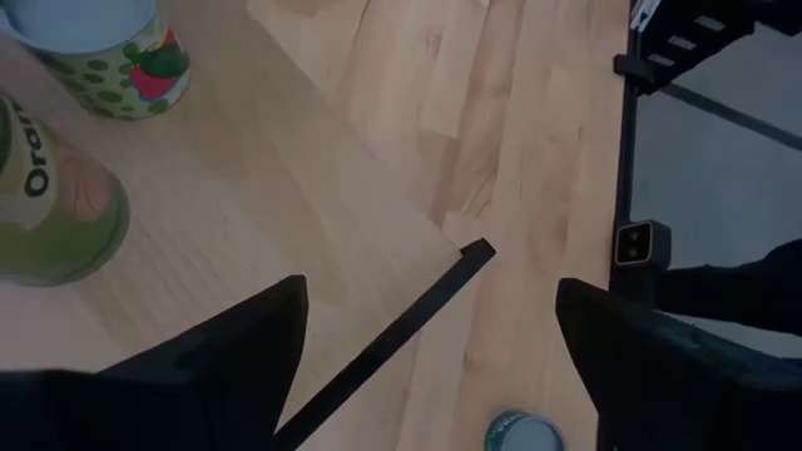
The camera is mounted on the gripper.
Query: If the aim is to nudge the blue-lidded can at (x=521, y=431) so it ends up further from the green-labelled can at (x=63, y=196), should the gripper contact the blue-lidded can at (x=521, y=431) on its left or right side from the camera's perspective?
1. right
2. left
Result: 2
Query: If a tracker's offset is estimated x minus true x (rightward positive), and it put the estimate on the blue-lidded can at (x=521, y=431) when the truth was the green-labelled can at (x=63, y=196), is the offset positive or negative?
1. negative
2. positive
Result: 2
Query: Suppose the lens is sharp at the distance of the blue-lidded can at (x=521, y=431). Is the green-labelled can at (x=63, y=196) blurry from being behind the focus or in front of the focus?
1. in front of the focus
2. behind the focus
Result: 1
